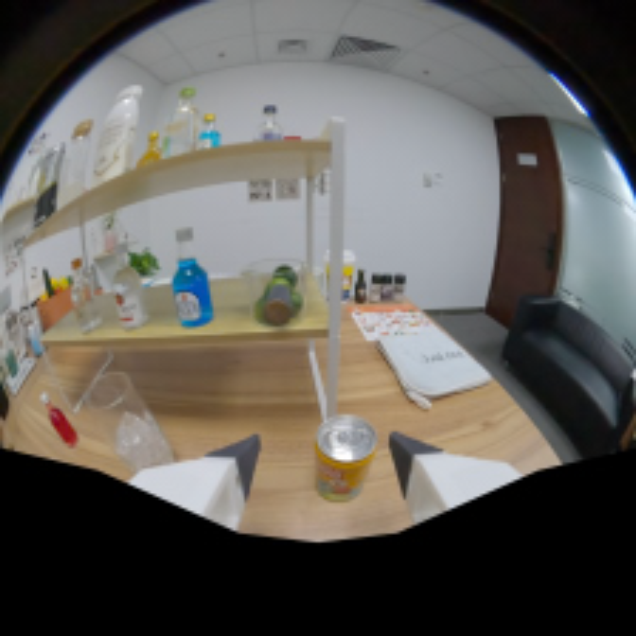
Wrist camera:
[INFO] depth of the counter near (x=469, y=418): 0.31 m
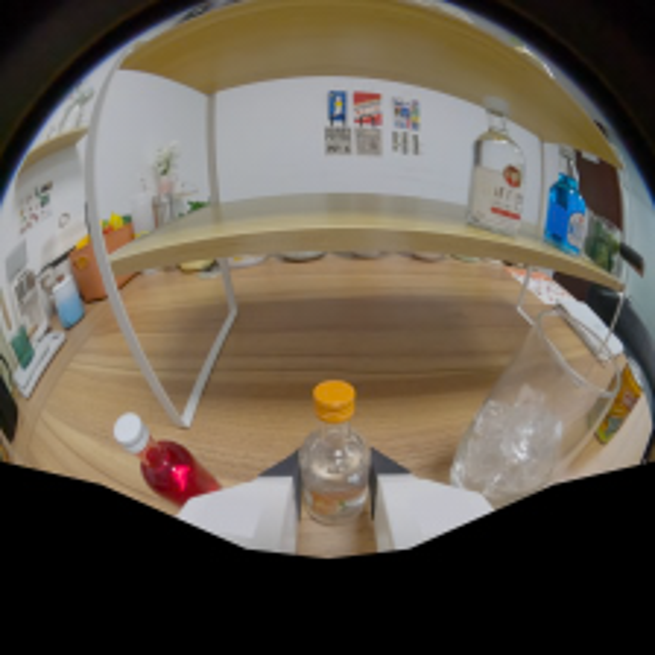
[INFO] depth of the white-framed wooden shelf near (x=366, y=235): 0.11 m
